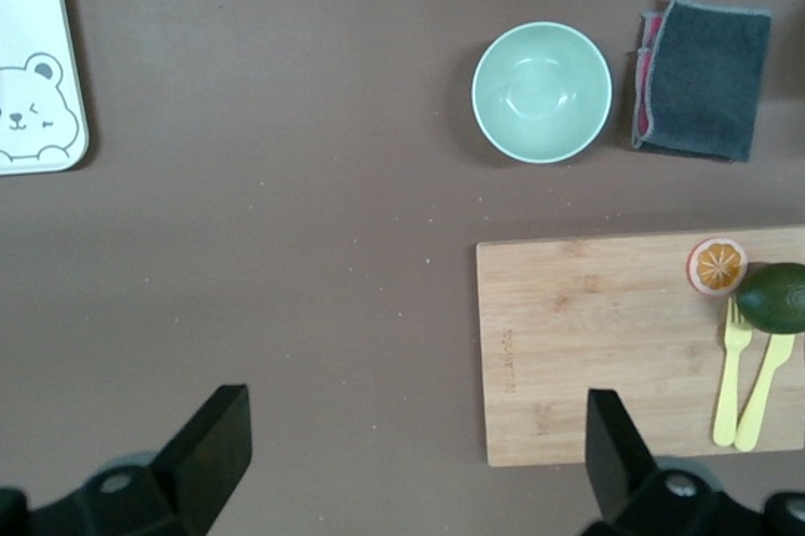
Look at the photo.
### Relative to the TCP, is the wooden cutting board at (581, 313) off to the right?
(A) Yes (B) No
A

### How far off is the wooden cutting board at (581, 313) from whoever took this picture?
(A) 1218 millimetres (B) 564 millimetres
B

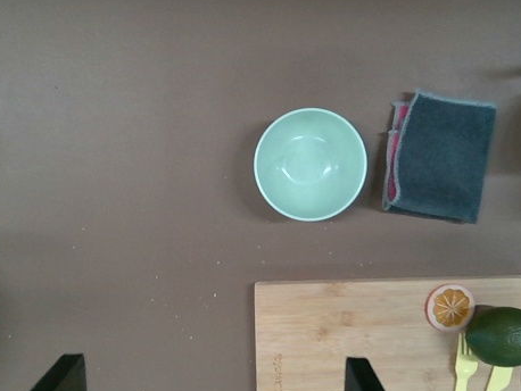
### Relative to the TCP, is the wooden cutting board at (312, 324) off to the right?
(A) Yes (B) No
A

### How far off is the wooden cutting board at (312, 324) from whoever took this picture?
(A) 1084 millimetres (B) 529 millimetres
B

